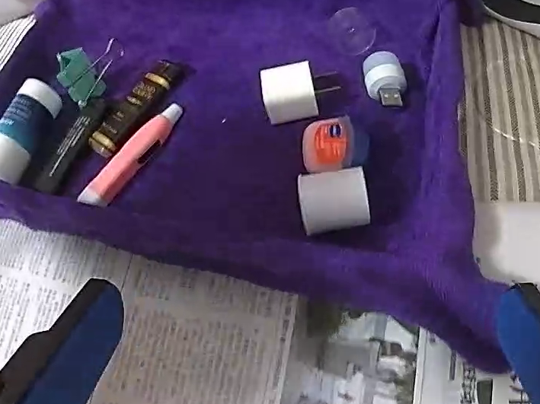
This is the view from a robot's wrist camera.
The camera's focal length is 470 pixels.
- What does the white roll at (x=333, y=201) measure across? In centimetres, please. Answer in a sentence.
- The white roll at (x=333, y=201) measures 3.2 cm across.
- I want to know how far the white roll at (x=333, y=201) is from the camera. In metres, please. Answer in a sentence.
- The z-distance from the camera to the white roll at (x=333, y=201) is 0.216 m.
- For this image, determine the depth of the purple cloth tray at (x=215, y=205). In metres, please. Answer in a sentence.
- The range from the camera to the purple cloth tray at (x=215, y=205) is 0.255 m.
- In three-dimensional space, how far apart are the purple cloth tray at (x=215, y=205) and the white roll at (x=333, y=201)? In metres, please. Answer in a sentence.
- The Euclidean distance from the purple cloth tray at (x=215, y=205) to the white roll at (x=333, y=201) measures 0.075 m.
